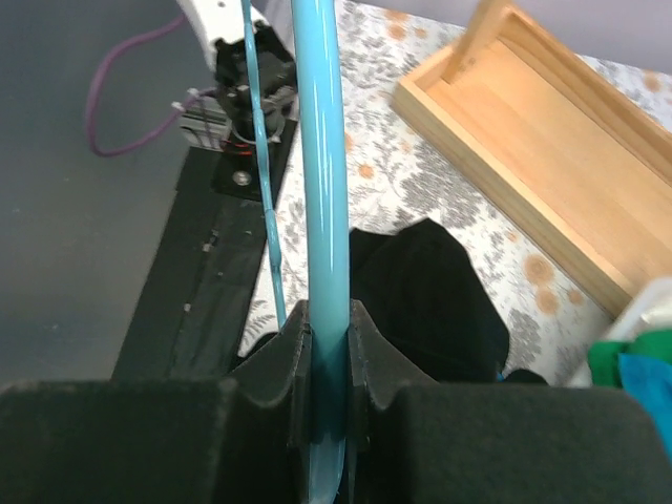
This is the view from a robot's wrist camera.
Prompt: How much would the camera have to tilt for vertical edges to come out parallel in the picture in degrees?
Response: approx. 70°

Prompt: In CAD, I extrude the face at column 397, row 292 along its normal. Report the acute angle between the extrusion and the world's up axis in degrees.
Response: approx. 25°

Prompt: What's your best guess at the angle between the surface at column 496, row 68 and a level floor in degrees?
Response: approx. 1°

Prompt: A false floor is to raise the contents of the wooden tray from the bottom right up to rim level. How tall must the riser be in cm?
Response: approx. 5.3 cm

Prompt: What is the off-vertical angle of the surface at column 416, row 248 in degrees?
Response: approx. 63°

